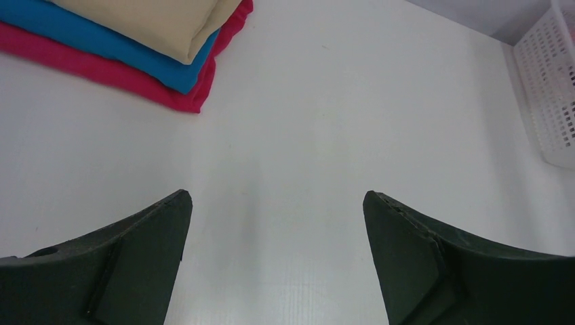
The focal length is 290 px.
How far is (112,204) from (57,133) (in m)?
0.083

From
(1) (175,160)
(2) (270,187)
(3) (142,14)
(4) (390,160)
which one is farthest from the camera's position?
(4) (390,160)

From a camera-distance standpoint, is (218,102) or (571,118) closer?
(218,102)

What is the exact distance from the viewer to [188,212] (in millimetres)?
145

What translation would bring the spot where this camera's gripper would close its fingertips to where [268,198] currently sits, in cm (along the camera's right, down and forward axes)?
(-1.7, 2.0, 16.8)

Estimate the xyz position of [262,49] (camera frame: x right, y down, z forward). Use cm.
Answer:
(-3.3, -14.9, 38.2)

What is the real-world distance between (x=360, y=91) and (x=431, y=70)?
0.174 metres

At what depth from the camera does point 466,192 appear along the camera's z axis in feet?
1.418

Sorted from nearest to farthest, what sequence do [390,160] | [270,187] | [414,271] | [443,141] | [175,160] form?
[414,271], [175,160], [270,187], [390,160], [443,141]

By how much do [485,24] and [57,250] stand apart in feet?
2.567

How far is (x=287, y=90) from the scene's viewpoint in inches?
14.77

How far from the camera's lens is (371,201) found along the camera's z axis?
0.450ft

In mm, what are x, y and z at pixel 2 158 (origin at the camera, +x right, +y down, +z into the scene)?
(-238, -3, 243)

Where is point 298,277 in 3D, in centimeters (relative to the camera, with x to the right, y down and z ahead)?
(1.1, 11.8, 29.9)

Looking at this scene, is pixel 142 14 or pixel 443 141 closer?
pixel 142 14

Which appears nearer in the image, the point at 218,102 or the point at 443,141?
the point at 218,102

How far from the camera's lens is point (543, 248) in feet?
1.486

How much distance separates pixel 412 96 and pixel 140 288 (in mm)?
465

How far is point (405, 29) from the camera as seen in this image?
1.687 ft

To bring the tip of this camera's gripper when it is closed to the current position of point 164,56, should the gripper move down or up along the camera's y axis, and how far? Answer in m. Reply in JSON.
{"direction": "up", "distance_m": 0.113}

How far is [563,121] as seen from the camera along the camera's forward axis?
0.501 meters

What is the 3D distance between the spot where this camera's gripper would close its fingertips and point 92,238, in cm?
8.4

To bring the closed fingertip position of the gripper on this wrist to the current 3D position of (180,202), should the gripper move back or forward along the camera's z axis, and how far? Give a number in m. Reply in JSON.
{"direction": "back", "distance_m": 0.019}

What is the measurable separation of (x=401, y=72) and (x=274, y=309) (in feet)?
1.304

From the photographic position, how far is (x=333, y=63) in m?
0.421

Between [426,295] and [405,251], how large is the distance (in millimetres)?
17

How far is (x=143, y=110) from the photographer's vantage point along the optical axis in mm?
299
